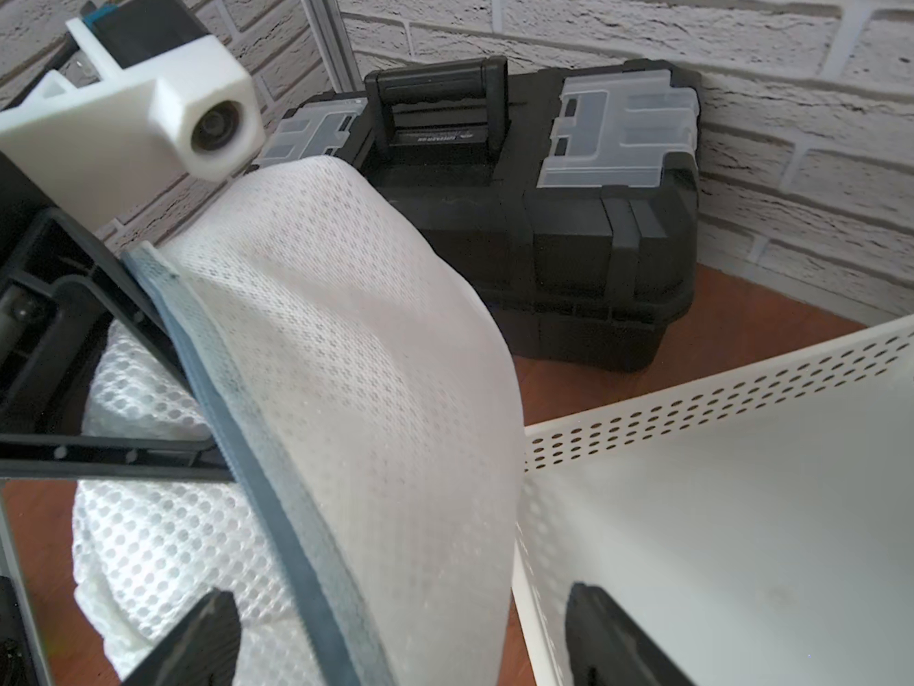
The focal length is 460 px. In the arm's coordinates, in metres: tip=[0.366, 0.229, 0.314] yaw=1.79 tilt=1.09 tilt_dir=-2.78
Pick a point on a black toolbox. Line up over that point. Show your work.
Black toolbox: pixel (539, 171)
Where the gripper would land: (512, 677)
Offset right in the picture ~ 0.067 m
Offset up in the picture ~ 0.292 m
Picture right, in the arm's axes = (cos(yaw), sin(yaw)) = (cos(1.79), sin(1.79)) = (-0.217, 0.976)
Picture up, in the arm's axes = (-sin(yaw), cos(yaw)) = (-0.976, -0.217)
Move = offset right * picture right + offset up * picture up = 0.067 * (-0.217, 0.976) + 0.292 * (-0.976, -0.217) = (-0.300, 0.002) m
New position = tip + move = (0.366, 0.229) + (-0.300, 0.002) = (0.066, 0.231) m
Length of the move = sqrt((-0.300)**2 + 0.002**2) = 0.300 m
Lined up before the move (within 0.02 m)? 0.300 >= 0.02, so no
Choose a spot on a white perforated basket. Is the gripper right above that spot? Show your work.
White perforated basket: pixel (822, 511)
Where the gripper would land: (512, 677)
Offset right in the picture ~ 0.232 m
Offset up in the picture ~ 0.094 m
Picture right, in the arm's axes = (cos(yaw), sin(yaw)) = (cos(1.79), sin(1.79)) = (-0.217, 0.976)
Picture up, in the arm's axes = (-sin(yaw), cos(yaw)) = (-0.976, -0.217)
Move = offset right * picture right + offset up * picture up = 0.232 * (-0.217, 0.976) + 0.094 * (-0.976, -0.217) = (-0.142, 0.206) m
New position = tip + move = (0.366, 0.229) + (-0.142, 0.206) = (0.224, 0.435) m
Length of the move = sqrt((-0.142)**2 + 0.206**2) = 0.250 m
Lined up (within 0.02 m)? 0.250 >= 0.02, so no
